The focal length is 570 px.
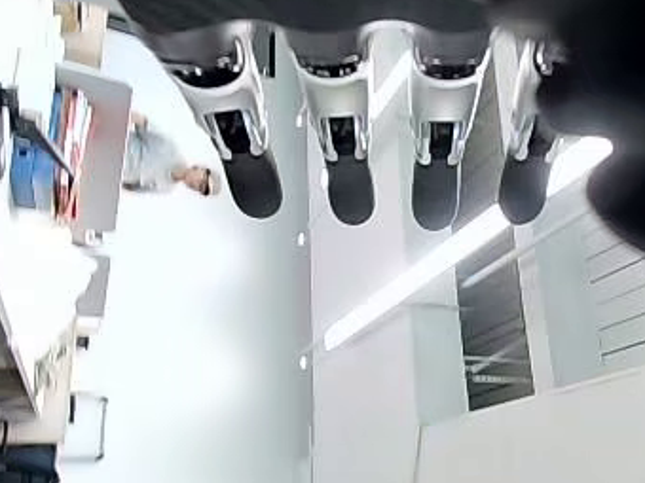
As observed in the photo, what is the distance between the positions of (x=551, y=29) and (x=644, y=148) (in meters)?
0.014

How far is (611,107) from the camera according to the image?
0.051 m

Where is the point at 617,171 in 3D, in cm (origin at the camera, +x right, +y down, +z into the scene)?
(2.9, -0.7, 5.5)

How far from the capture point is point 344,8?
74 millimetres

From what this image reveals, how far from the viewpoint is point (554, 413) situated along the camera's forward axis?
1741 mm

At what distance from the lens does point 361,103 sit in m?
0.154

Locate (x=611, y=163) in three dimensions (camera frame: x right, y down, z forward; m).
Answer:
(0.029, -0.008, 0.055)

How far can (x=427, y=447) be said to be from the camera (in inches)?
93.86

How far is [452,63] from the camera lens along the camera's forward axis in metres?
0.124

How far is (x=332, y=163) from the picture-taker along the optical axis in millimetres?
181

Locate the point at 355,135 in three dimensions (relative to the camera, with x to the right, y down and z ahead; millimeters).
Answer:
(10, -29, 166)

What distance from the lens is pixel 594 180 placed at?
0.058 meters

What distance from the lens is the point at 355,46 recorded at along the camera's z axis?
11.3 centimetres
